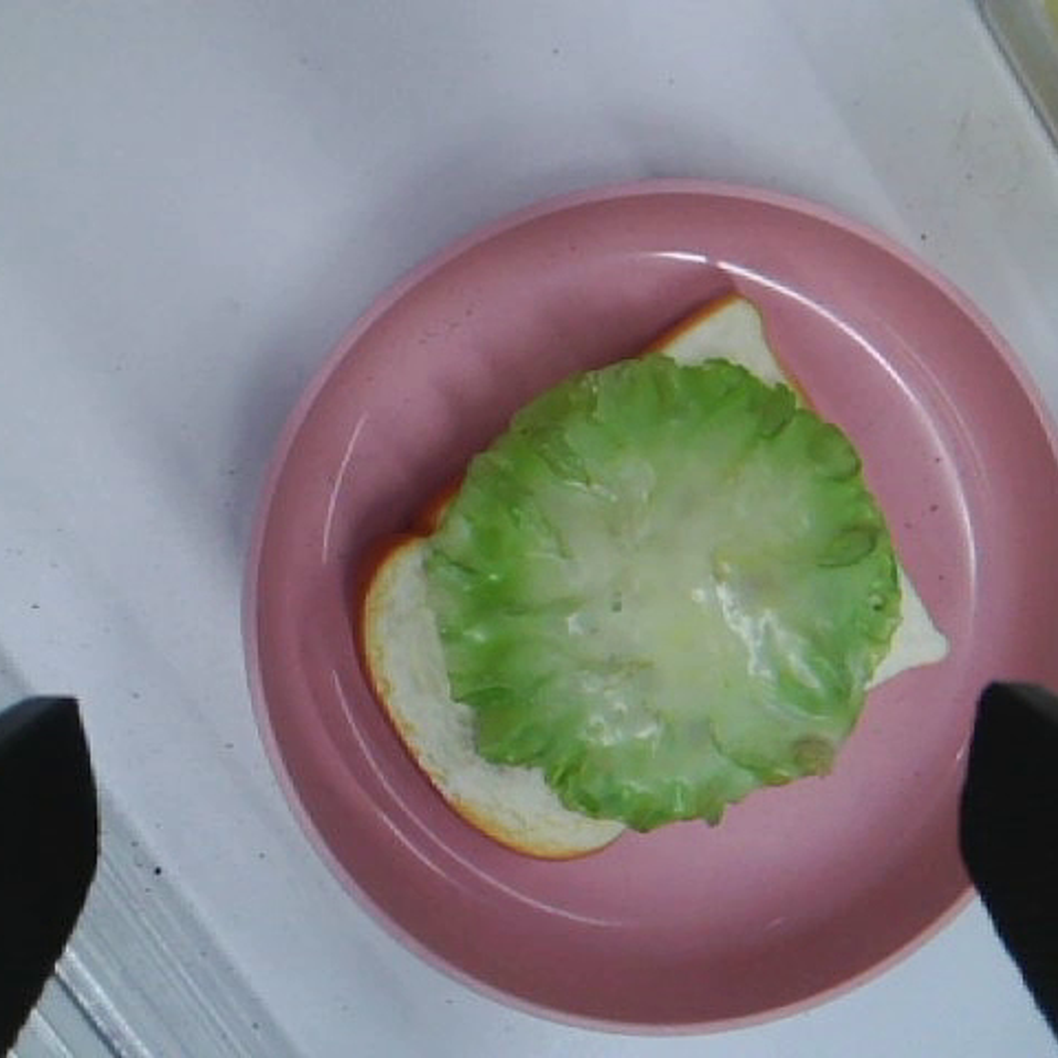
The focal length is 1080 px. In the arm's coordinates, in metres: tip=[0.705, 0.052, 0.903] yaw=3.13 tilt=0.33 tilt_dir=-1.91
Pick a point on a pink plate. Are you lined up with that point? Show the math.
Pink plate: pixel (303, 508)
Going straight down, the gripper lands at: (451, 585)
Offset right in the picture ≈ -0.035 m
Offset up in the picture ≈ 0.017 m
Picture right, in the arm's axes = (cos(yaw), sin(yaw)) = (cos(3.13), sin(3.13)) = (-1.000, 0.012)
Picture up, in the arm's axes = (-sin(yaw), cos(yaw)) = (-0.012, -1.000)
Move = offset right × picture right + offset up × picture up = -0.035 × (-1.000, 0.012) + 0.017 × (-0.012, -1.000) = (0.035, -0.017) m
Target = tip + move = (0.705, 0.052) + (0.035, -0.017) = (0.740, 0.035) m
Distance to move = √(0.035² + (-0.017)²) = 0.039 m
Lined up (within 0.02 m)? 0.039 ≥ 0.02, so no
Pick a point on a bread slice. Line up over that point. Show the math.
Bread slice: pixel (406, 664)
Going straight down, the gripper lands at: (451, 585)
Offset right in the picture ≈ -0.010 m
Offset up in the picture ≈ -0.020 m
Picture right, in the arm's axes = (cos(yaw), sin(yaw)) = (cos(3.13), sin(3.13)) = (-1.000, 0.012)
Picture up, in the arm's axes = (-sin(yaw), cos(yaw)) = (-0.012, -1.000)
Move = offset right × picture right + offset up × picture up = -0.010 × (-1.000, 0.012) + (-0.020) × (-0.012, -1.000) = (0.010, 0.020) m
Target = tip + move = (0.705, 0.052) + (0.010, 0.020) = (0.715, 0.072) m
Distance to move = √(0.010² + 0.020²) = 0.022 m
Already lined up (within 0.02 m)? 0.022 ≥ 0.02, so no
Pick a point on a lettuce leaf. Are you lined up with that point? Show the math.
Lettuce leaf: pixel (664, 587)
Going straight down, the gripper lands at: (451, 585)
Offset right in the picture ≈ 0.053 m
Offset up in the picture ≈ 0.000 m
Picture right, in the arm's axes = (cos(yaw), sin(yaw)) = (cos(3.13), sin(3.13)) = (-1.000, 0.012)
Picture up, in the arm's axes = (-sin(yaw), cos(yaw)) = (-0.012, -1.000)
Move = offset right × picture right + offset up × picture up = 0.053 × (-1.000, 0.012) + 0.000 × (-0.012, -1.000) = (-0.053, 0.001) m
Target = tip + move = (0.705, 0.052) + (-0.053, 0.001) = (0.652, 0.053) m
Distance to move = √((-0.053)² + 0.001²) = 0.053 m
Lined up (within 0.02 m)? 0.053 ≥ 0.02, so no
